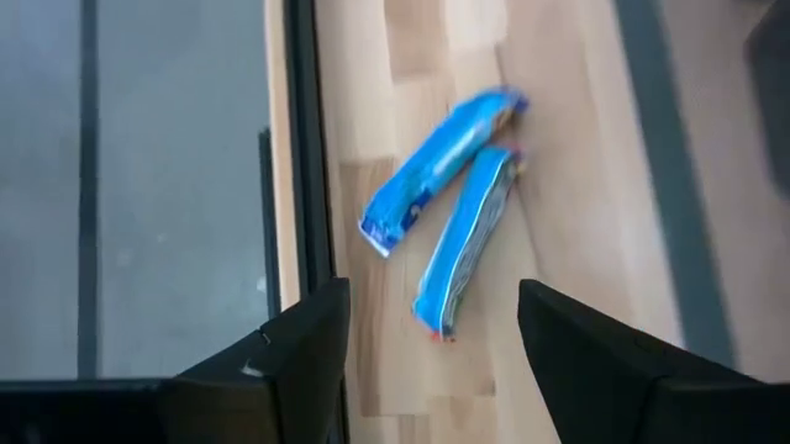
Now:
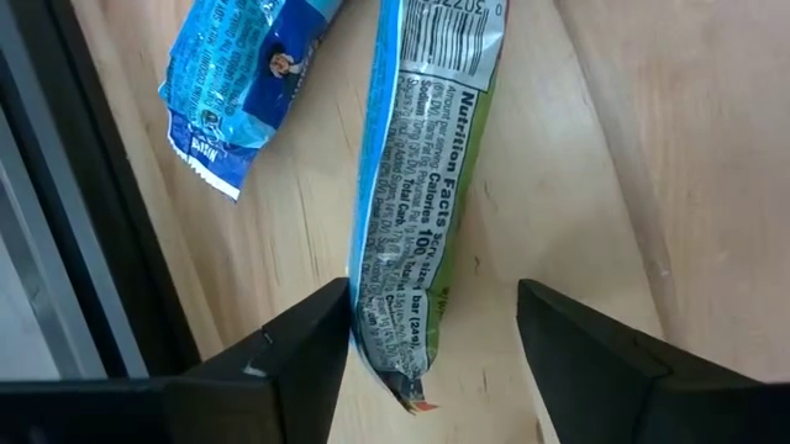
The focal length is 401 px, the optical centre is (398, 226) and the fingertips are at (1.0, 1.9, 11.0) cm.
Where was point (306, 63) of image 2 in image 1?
[422, 210]
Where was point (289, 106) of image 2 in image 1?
[412, 225]
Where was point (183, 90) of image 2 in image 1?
[378, 212]
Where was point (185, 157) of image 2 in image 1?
[367, 236]
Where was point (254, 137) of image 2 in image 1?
[399, 235]
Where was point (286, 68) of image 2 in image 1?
[416, 211]
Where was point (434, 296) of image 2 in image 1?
[458, 298]
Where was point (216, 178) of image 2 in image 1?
[380, 248]
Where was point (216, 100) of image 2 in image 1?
[391, 219]
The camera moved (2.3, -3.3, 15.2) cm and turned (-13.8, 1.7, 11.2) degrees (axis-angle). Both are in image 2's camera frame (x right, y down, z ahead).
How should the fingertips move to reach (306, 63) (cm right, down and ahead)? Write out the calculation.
Match in image 1: (422, 210)
Lens distortion: small
Corrected for the turn = (422, 210) rotated by (13.8, -1.7, -11.2) degrees = (397, 108)
Disparity in x = 397 - 306 = 91 px
Pixels from centre = 397 - 398 = -1 px
Depth = (focal length * move right - pixels from centre * move ahead) / disparity = (401 * 2.3 - (-1) * 15.2) / 91 = (922.3 - (-15.2)) / 91 = 937.5 / 91 = 10.3 cm
Right of the camera = (x - centre x) * depth / focal length = (306 - 398) * 10.3 / 401 = -2.4 cm
Down from the camera = (y - centre y) * depth / focal length = (63 - 226) * 10.3 / 401 = -4.2 cm
Offset = (right, down, depth) - fingertips = (-2.4, -4.2, 10.3) - (1.0, 1.9, 11.0) = (-3.4, -6.1, -0.7) cm
Between the fingers? no
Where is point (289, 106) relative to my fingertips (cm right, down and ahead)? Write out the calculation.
Match in image 1: (412, 225)
Lens distortion: small
Corrected for the turn = (412, 225) rotated by (13.8, -1.7, -11.2) degrees = (390, 125)
Disparity in x = 390 - 289 = 101 px
Pixels from centre = 390 - 398 = -8 px
Depth = (focal length * move right - pixels from centre * move ahead) / disparity = (401 * 2.3 - (-8) * 15.2) / 101 = (922.3 - (-121.6)) / 101 = 1043.9 / 101 = 10.3 cm
Right of the camera = (x - centre x) * depth / focal length = (289 - 398) * 10.3 / 401 = -2.8 cm
Down from the camera = (y - centre y) * depth / focal length = (106 - 226) * 10.3 / 401 = -3.1 cm
Offset = (right, down, depth) - fingertips = (-2.8, -3.1, 10.3) - (1.0, 1.9, 11.0) = (-3.8, -5.0, -0.7) cm
Between the fingers? no
